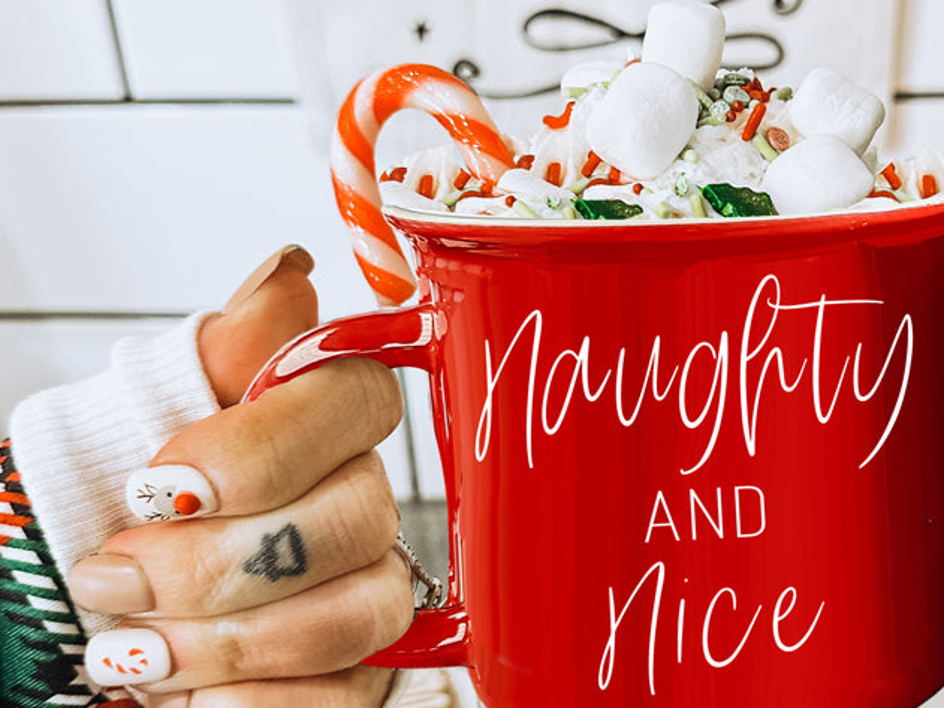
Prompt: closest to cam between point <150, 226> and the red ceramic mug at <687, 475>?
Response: the red ceramic mug at <687, 475>

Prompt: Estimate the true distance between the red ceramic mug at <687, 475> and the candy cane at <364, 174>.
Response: about 0.097 meters

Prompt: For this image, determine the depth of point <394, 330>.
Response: about 0.281 meters

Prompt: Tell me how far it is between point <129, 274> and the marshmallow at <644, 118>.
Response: about 0.312 meters

